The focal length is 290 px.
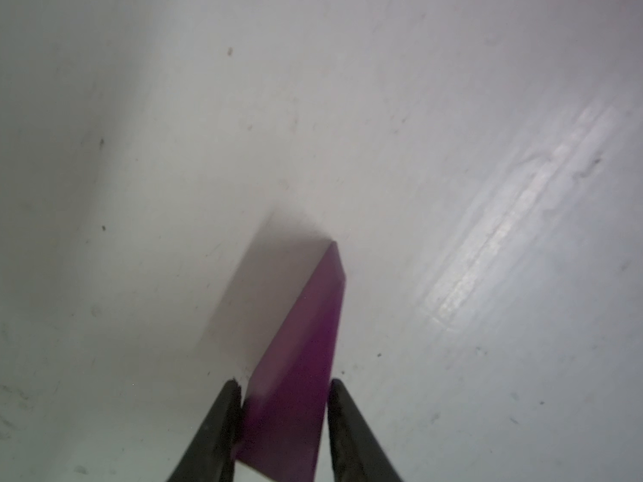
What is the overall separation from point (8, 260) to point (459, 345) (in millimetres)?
160

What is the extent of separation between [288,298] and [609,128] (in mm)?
100

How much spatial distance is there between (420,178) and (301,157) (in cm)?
3.5

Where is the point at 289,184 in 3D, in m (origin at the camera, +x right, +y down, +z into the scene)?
(-0.010, -0.016, 0.087)

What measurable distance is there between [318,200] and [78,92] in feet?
0.257

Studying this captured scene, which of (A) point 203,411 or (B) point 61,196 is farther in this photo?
(A) point 203,411

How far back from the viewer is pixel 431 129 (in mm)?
85

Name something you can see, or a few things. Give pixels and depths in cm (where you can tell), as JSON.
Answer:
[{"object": "purple wedge", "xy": [301, 369]}, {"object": "table", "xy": [56, 155], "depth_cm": 8.1}]

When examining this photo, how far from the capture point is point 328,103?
0.267 ft

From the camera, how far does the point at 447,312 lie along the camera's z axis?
101 millimetres

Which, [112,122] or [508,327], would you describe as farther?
[508,327]

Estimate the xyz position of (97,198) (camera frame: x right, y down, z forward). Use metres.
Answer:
(-0.073, -0.013, 0.085)

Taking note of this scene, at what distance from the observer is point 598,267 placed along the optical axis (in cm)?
9.9

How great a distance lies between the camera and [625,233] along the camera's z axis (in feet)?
0.316

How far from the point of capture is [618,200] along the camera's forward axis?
9.3cm

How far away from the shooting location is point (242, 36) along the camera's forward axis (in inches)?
2.98

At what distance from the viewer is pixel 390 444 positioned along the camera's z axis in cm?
11.6

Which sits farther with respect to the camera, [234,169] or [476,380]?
[476,380]
